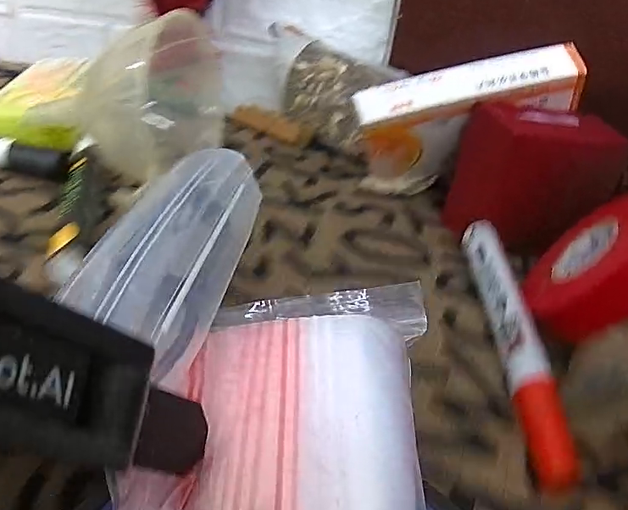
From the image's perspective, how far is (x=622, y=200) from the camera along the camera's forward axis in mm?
249

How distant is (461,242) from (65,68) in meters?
0.280

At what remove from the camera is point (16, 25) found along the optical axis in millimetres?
477

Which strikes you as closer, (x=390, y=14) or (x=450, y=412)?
(x=450, y=412)

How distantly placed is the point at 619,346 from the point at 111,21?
41.4 centimetres

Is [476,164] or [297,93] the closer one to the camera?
[476,164]

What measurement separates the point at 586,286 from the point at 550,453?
70 mm

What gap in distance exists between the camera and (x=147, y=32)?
275mm

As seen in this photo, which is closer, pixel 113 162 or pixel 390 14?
pixel 113 162

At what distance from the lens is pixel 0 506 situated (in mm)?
151

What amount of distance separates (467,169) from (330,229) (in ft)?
0.233

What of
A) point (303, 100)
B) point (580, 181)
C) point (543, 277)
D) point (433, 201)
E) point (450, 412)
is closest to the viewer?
point (450, 412)

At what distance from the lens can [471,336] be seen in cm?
23.9

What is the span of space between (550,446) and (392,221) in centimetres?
14.8

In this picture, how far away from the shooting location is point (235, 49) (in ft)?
1.379

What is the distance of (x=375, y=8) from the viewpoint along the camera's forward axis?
0.378 m

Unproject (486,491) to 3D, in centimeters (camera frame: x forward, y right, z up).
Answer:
(17.9, 5.4, -7.1)

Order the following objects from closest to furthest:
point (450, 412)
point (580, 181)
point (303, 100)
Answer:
point (450, 412)
point (580, 181)
point (303, 100)

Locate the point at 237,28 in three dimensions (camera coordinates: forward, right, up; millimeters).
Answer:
(415, -50, 157)

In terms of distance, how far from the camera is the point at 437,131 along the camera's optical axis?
0.985 feet

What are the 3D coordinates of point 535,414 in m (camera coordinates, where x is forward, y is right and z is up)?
(0.195, 0.073, -0.050)

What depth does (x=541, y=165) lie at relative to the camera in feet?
0.900
